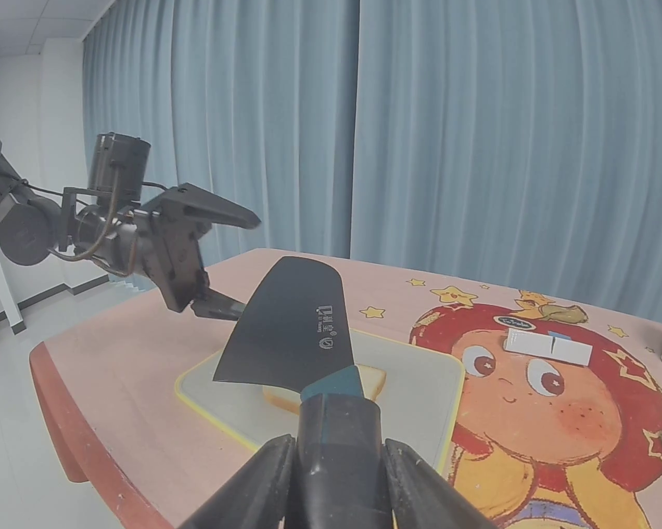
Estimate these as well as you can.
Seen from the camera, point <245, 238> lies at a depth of 143.4 centimetres.
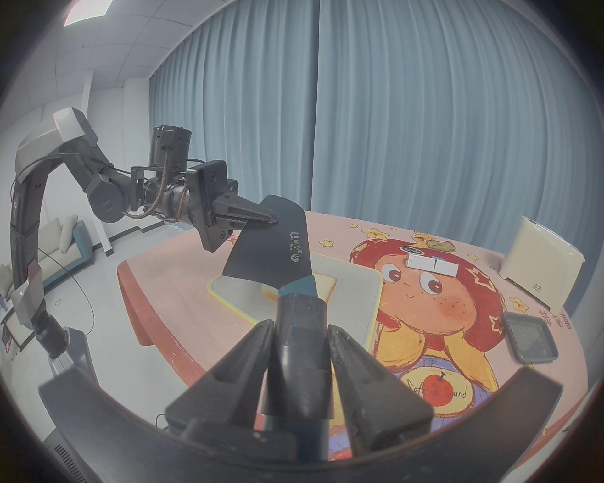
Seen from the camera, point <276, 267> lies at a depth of 11.7 centimetres.
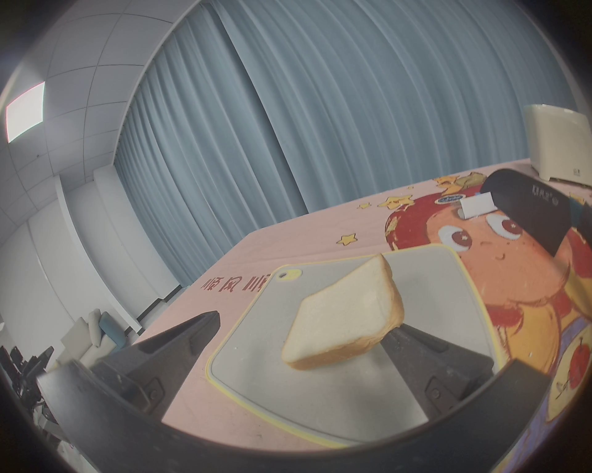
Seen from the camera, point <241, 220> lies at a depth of 129.5 centimetres.
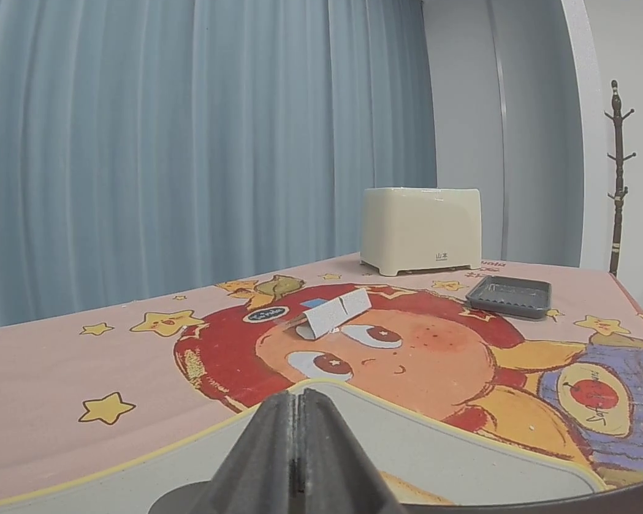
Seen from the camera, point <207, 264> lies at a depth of 102.8 centimetres.
